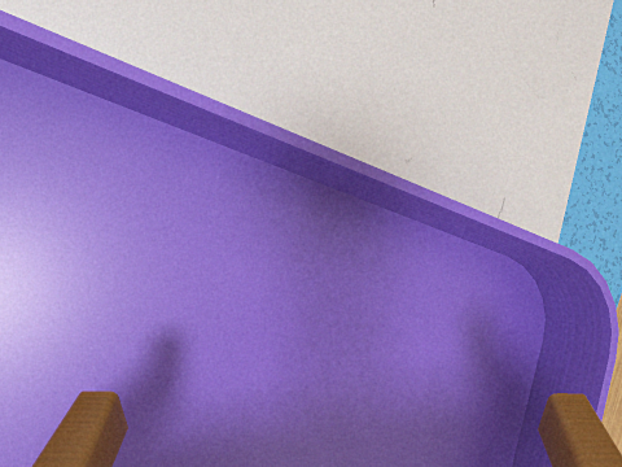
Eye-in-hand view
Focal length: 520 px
Input: Tool tip moves 4 centimeters along its heading. Still short of the tray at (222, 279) afterwards?
Output: Yes
Input: find the forward offset of the point at (371, 138) from the fingertips along the gripper's axis
A rough figure will do. Reply in plain English.
Output: Depth-wise, along the approach, the point at (371, 138) lies in front of the fingers by 11 centimeters.
Input: What is the lateral distance, with direction, from the gripper tips to the tray? A rough figure will do. Reply in plain English.
Output: In the left-right direction, the tray is displaced from the claw by 4 centimeters to the left.
Input: If the gripper moves 2.6 centimeters in the direction it points, is it still short of the point at (426, 427), or not?
Output: Yes
Input: What distance is the point at (244, 352) from the camera at? A rough figure will do. Reply in plain English.
Output: From the viewpoint of this photo, the point at (244, 352) is 17 centimeters away.
